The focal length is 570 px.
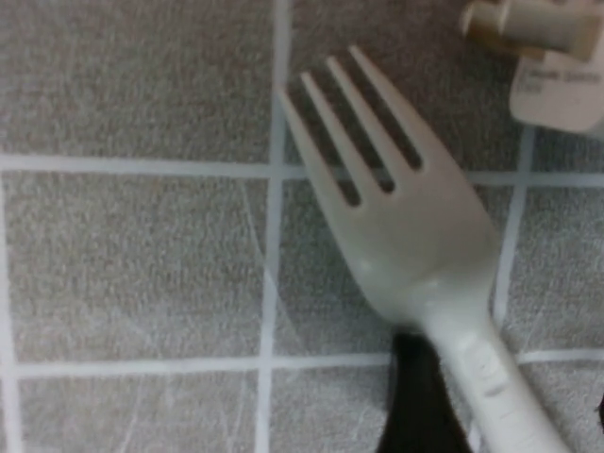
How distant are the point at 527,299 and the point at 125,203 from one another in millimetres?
101

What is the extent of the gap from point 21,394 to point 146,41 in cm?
8.3

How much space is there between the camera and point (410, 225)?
0.368ft

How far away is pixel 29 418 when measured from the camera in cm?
13.2

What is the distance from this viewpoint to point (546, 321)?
0.491ft

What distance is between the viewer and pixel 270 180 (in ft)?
0.416

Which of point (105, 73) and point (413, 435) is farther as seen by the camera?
point (105, 73)

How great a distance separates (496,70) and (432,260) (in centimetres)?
4.8

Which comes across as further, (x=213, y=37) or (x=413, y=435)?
(x=213, y=37)

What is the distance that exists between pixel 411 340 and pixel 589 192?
0.069 m

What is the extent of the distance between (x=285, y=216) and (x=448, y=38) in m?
0.053

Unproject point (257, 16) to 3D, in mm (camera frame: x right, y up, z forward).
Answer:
(-8, 45, 117)

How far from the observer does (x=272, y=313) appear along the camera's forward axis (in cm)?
13.6

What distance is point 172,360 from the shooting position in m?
0.134

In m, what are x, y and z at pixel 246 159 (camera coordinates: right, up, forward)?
(-0.011, 0.016, 0.125)

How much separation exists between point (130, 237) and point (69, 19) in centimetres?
4.5

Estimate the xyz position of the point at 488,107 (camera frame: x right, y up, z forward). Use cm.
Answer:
(4.3, 2.9, 13.1)

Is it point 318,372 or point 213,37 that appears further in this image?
point 318,372

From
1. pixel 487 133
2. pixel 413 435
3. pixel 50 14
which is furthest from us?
pixel 487 133

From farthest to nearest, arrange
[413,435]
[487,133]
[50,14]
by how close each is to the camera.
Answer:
[487,133] → [50,14] → [413,435]

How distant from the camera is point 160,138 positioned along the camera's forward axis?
0.396 ft

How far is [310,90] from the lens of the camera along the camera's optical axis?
12.0cm

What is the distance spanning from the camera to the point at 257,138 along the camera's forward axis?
0.406ft
